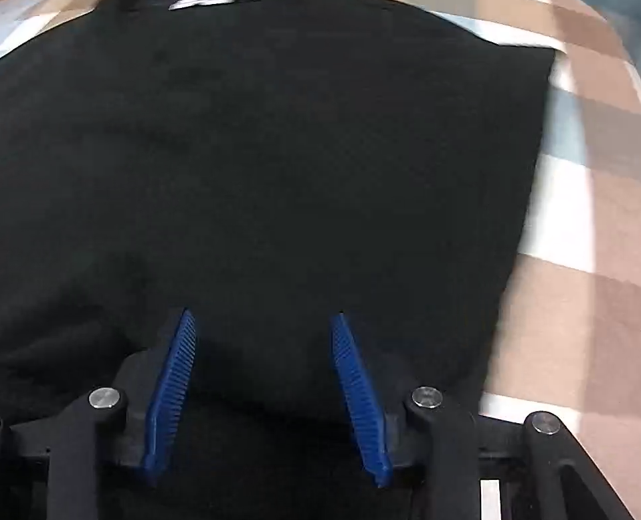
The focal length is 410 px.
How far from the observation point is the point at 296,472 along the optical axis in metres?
0.12

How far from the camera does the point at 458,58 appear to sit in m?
0.20

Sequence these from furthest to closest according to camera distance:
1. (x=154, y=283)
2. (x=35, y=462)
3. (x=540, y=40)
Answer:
(x=540, y=40)
(x=154, y=283)
(x=35, y=462)

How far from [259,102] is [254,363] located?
5.31 inches

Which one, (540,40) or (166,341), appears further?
(540,40)

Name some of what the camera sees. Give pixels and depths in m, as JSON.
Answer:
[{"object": "white label", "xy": [207, 1], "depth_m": 0.282}]

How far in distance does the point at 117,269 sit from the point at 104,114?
0.12 meters

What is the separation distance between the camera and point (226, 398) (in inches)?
5.17

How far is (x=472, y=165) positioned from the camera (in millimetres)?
172

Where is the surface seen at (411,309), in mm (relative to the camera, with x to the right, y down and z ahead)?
(33, 18, 145)

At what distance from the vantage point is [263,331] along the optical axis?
139 mm

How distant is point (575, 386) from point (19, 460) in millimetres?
185

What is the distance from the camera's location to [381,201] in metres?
0.17

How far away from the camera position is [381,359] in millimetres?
98

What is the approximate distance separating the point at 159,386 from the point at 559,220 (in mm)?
183

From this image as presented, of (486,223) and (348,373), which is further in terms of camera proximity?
(486,223)

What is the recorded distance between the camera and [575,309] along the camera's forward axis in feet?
0.51

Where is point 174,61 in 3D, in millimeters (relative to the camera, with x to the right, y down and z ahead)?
(-93, -130, 233)
